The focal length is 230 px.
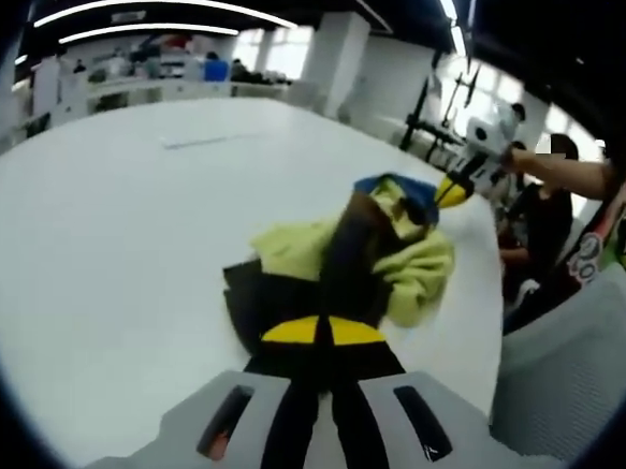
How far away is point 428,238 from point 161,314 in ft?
0.861

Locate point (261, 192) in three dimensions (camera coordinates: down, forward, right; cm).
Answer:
(-5.3, 28.2, -6.6)

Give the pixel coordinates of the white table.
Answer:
[99, 238]

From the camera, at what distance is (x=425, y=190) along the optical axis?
312 millimetres

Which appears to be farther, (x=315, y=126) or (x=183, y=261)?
(x=315, y=126)

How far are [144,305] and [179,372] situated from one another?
57 mm

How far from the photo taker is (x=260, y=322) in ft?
0.435

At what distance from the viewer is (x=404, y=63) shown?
3361 mm

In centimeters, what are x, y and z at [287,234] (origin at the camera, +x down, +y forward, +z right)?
(0.0, 19.4, -2.2)

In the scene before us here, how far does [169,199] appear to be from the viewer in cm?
22.4

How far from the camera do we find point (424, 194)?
0.301 meters

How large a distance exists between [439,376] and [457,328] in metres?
0.061

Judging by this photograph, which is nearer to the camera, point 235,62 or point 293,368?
point 293,368

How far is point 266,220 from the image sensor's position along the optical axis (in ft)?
0.783

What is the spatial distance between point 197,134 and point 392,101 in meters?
4.584

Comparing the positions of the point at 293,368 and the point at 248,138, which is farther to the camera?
the point at 248,138

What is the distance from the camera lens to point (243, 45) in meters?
4.341

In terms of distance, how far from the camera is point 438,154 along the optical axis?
6.094ft
